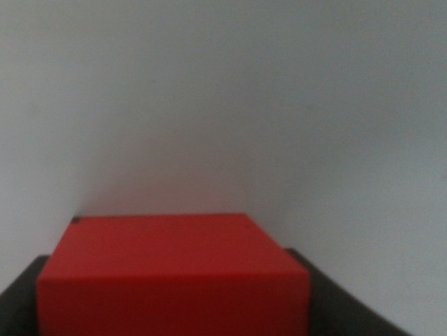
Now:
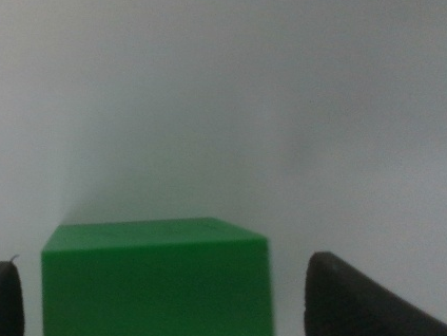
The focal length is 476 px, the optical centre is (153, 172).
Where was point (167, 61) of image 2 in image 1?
out of view
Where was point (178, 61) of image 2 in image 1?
out of view
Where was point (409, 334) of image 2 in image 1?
on the gripper
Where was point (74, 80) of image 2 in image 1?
out of view
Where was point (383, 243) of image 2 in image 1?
out of view
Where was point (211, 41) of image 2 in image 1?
out of view
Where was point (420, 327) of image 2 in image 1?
on the gripper
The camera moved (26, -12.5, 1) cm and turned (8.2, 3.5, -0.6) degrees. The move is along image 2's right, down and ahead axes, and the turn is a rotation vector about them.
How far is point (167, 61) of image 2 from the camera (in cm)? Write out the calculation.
In image 1: out of view, so can't triangulate
Depth ≈ 16.5 cm
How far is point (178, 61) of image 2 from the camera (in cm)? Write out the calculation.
In image 1: out of view, so can't triangulate
Depth ≈ 16.6 cm
